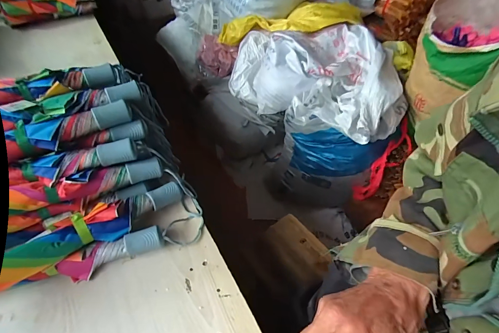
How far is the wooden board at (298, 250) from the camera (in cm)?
66.6
